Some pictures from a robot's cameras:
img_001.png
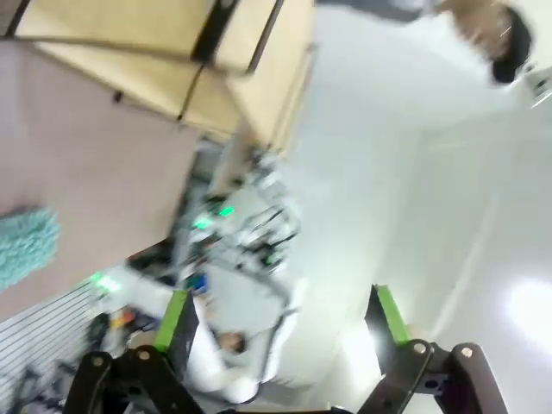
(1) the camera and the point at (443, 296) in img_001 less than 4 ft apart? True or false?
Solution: false
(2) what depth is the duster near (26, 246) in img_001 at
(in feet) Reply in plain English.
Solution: Close to 1.3 ft.
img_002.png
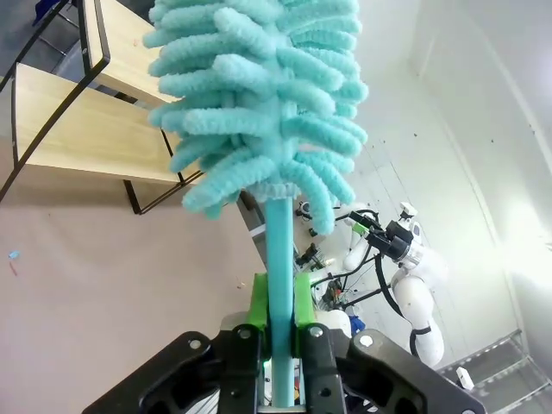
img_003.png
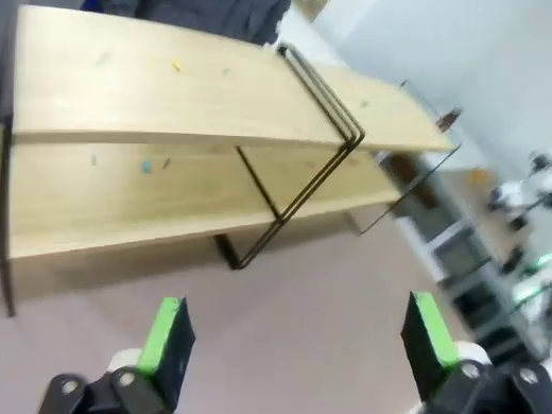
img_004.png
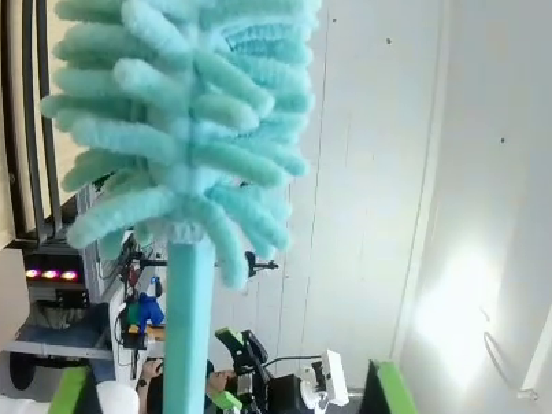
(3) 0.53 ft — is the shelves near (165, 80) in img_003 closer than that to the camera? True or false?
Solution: false
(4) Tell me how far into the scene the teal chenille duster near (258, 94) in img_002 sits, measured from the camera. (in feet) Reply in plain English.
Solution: Its depth is about 0.3 ft.
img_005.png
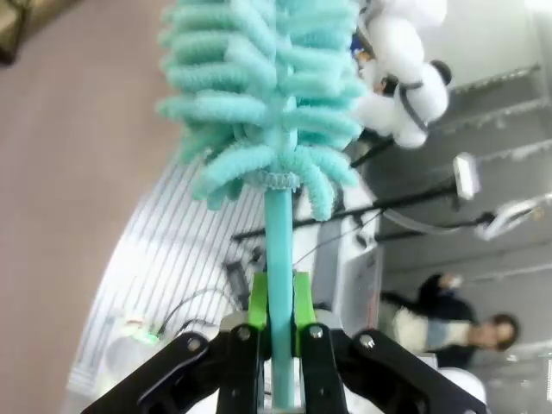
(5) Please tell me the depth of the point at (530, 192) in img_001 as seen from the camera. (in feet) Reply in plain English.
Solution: Roughly 4.9 ft.
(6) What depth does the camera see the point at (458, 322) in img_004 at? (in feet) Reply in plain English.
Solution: Its depth is about 9.6 ft.
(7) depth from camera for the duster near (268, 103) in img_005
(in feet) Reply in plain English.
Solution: Approximately 0.3 ft.
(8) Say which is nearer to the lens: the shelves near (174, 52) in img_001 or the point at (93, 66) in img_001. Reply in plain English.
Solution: Closer: the shelves near (174, 52) in img_001
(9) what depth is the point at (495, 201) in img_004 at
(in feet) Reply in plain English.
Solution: It's roughly 8.3 ft from the lens.
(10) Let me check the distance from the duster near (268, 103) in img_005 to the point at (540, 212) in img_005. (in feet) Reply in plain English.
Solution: I get 9.9 ft.
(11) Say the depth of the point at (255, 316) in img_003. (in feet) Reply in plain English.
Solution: Somewhere near 2.2 ft.
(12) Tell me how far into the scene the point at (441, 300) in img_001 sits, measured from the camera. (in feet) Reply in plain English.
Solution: Somewhere near 6.9 ft.
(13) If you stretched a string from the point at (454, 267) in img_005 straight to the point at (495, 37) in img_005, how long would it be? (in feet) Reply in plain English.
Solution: It's about 8.3 ft.
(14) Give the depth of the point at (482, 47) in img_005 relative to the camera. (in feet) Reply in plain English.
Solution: 8.6 ft or so.
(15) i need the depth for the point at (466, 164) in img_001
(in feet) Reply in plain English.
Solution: I'd estimate 7.7 ft.
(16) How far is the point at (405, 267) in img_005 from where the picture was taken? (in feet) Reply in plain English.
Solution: Roughly 8.8 ft.
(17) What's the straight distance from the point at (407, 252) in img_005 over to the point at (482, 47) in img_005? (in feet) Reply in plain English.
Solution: My estimate is 8.2 ft.
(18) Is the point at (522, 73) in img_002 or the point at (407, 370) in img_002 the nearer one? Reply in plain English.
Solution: Pretty sure it's the point at (407, 370) in img_002.
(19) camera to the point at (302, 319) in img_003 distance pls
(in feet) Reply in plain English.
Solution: 2.3 ft.
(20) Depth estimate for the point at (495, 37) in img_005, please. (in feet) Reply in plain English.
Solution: I'd estimate 8.0 ft.
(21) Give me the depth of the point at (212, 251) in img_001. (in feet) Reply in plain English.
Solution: Estimated at 9.7 ft.
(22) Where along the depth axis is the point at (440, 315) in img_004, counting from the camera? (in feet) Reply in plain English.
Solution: Close to 10.6 ft.
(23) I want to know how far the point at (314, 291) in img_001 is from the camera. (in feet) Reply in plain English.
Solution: I'd say 12.3 ft.
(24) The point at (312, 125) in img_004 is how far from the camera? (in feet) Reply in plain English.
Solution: 11.1 ft from the camera.
